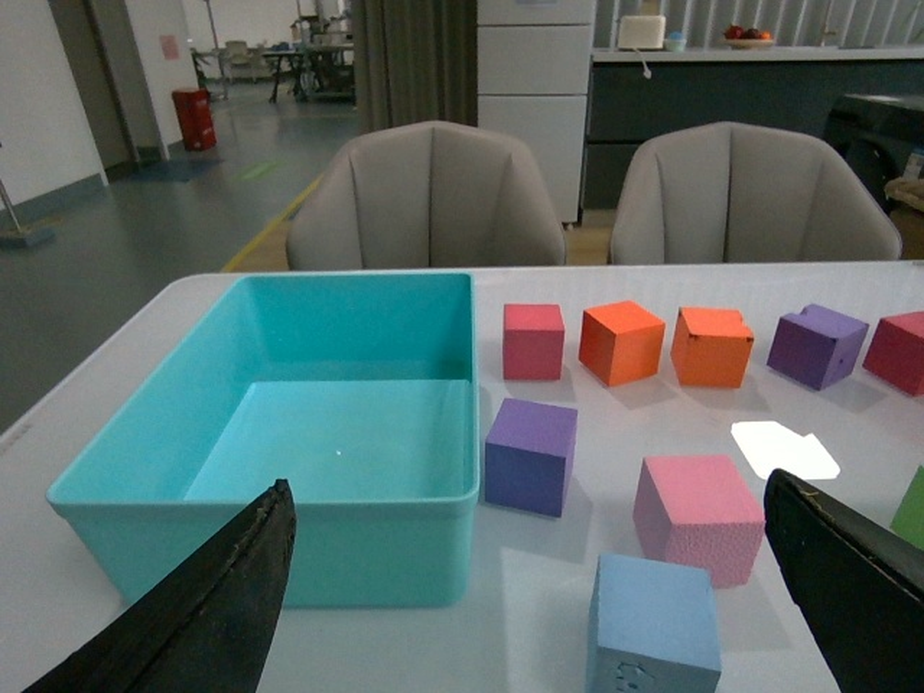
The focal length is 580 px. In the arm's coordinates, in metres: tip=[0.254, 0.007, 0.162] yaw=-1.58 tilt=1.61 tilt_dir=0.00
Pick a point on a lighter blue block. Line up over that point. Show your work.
Lighter blue block: pixel (650, 625)
Spot straight below the gripper: below the image
Gap right in the image ≈ 0.091 m
Gap up in the image ≈ 0.109 m
Image right, in the arm's axes = (cos(yaw), sin(yaw)) = (cos(-1.58), sin(-1.58)) = (-0.009, -1.000)
Image up, in the arm's axes = (-sin(yaw), cos(yaw)) = (1.000, -0.009)
Move = gap right × image right + gap up × image up = 0.091 × (-0.009, -1.000) + 0.109 × (1.000, -0.009) = (0.108, -0.092) m
Target = tip + move = (0.254, 0.007) + (0.108, -0.092) = (0.362, -0.085) m
Length of the move = √(0.108² + (-0.092)²) = 0.142 m
Already lined up (within 0.02 m)? 0.142 ≥ 0.02, so no
